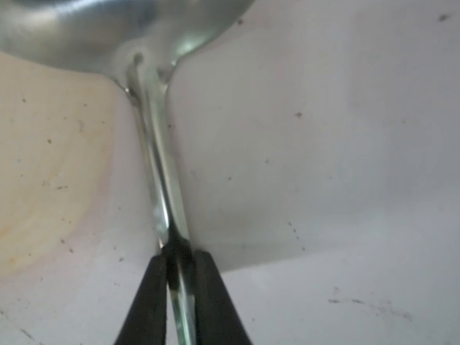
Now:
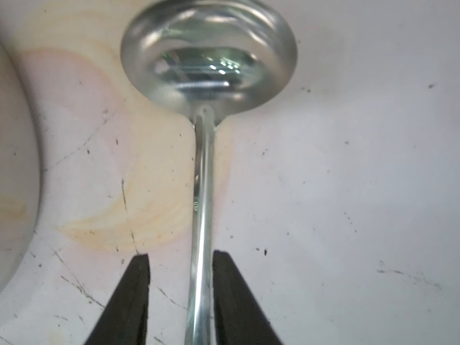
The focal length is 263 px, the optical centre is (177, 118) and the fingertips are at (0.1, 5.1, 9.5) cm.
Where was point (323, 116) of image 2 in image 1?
[265, 63]
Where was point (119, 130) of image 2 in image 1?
out of view
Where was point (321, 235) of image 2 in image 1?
[254, 255]
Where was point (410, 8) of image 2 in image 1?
out of view
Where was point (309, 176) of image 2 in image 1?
[241, 168]
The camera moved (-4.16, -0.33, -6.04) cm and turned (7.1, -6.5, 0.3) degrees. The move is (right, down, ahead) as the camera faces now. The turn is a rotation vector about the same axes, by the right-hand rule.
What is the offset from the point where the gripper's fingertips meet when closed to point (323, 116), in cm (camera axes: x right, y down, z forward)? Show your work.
In image 1: (265, 63)
Lens distortion: small
Corrected for the turn = (265, 63) rotated by (-7.1, 6.5, -0.3) degrees = (297, 94)
Disparity in x = 297 - 323 = -26 px
Pixels from centre = 297 - 177 = 120 px
Depth = (focal length * move right - pixels from centre * move ahead) / disparity = (263 * (-4.16) - 120 * (-6.04)) / (-26) = (-1094.08 - (-724.8)) / (-26) = -369.28 / (-26) = 14.2 cm
Right of the camera = (x - centre x) * depth / focal length = (323 - 177) * 14.2 / 263 = 7.9 cm
Down from the camera = (y - centre y) * depth / focal length = (116 - 118) * 14.2 / 263 = -0.1 cm
Offset = (right, down, depth) - fingertips = (7.9, -0.1, 14.2) - (0.1, 5.1, 9.5) = (7.8, -5.2, 4.7) cm
Would closing now pinch that exact spot? no
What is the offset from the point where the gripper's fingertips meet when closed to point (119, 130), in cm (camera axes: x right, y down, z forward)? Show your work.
In image 1: out of view, so can't triangulate
Estimated depth ~ 15.7 cm
Right of the camera = (x - centre x) * depth / focal length = (119 - 177) * 15.7 / 263 = -3.5 cm
Down from the camera = (y - centre y) * depth / focal length = (130 - 118) * 15.7 / 263 = 0.7 cm
Offset = (right, down, depth) - fingertips = (-3.5, 0.7, 15.7) - (0.1, 5.1, 9.5) = (-3.6, -4.4, 6.2) cm
Would closing now pinch that exact spot? no
